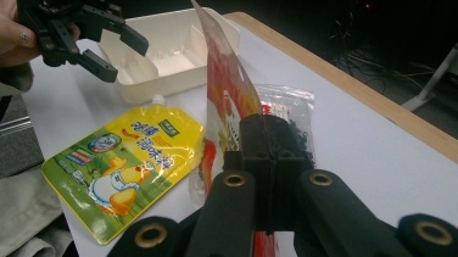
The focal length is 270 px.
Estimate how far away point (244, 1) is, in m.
1.50
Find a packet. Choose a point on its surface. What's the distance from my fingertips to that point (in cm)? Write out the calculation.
Where the fingertips would meet: at (260, 131), depth ≈ 11.2 cm
Packet: at (113, 173), depth ≈ 33.1 cm
Ahead = object depth − fingertip depth = 33.1 − 11.2 = 21.9 cm
Right of the fingertips ≈ -16.7 cm
Down from the fingertips ≈ 6.6 cm
Total distance = √(ahead² + right² + down²) = √(21.9² + (-16.7)² + 6.6²) = 28.3 cm
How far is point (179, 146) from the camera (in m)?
0.38
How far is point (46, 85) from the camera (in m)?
0.46
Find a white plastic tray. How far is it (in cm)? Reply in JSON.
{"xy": [149, 71], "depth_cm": 47.0}
